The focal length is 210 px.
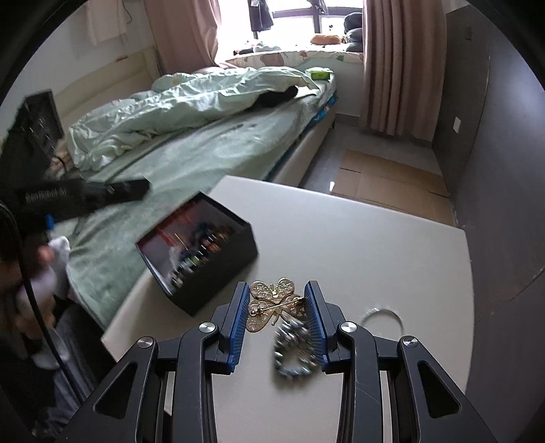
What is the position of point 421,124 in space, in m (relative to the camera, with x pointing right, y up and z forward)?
(1.058, 0.799, 1.085)

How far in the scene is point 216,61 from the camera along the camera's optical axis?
1.306 meters

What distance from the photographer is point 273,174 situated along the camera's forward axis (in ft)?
2.104

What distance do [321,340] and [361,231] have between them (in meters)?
0.216

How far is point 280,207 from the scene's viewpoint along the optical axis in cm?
30.9

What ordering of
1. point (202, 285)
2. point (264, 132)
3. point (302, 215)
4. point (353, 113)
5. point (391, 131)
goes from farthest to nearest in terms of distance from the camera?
1. point (353, 113)
2. point (391, 131)
3. point (264, 132)
4. point (302, 215)
5. point (202, 285)

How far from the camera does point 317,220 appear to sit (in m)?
0.284

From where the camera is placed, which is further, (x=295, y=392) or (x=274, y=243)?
(x=274, y=243)

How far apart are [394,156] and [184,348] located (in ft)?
4.795

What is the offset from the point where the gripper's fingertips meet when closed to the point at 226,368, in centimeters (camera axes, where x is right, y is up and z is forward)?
(-1.9, -1.3, -6.4)

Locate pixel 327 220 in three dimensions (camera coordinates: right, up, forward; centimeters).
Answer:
(7.1, 2.0, 28.2)

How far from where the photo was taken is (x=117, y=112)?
80.5cm

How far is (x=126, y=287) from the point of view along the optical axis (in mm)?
248

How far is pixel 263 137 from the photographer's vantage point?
51.5 centimetres

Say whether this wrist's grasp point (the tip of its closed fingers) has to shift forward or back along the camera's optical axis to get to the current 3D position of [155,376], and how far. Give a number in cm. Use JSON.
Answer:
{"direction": "back", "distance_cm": 7.6}

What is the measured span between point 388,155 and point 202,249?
1.354m

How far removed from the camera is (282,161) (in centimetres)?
70.2

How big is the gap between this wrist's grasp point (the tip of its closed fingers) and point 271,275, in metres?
0.111

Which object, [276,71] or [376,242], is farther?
[276,71]

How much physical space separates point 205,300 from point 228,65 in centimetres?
192.6

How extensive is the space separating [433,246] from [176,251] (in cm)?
33.7

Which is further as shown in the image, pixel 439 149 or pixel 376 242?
pixel 439 149

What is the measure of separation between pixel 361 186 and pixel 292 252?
87.7cm

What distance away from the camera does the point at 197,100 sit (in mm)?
604

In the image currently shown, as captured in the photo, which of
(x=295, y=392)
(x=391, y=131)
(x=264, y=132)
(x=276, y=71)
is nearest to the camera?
(x=295, y=392)

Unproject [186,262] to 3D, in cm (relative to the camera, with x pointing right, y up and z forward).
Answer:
(-9.9, -3.0, 22.0)

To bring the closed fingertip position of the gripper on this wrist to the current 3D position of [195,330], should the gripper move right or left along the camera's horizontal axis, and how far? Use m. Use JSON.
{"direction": "left", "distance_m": 0.034}
